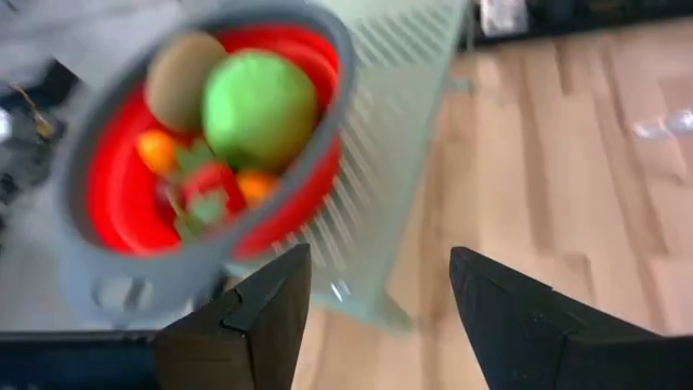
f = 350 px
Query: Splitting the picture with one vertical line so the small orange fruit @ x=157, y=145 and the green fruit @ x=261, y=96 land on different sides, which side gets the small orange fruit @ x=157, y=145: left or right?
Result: left
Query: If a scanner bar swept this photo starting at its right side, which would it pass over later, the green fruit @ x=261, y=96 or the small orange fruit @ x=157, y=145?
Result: the small orange fruit
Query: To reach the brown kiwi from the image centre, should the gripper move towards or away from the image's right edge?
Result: away from
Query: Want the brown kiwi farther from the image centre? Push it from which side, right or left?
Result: right
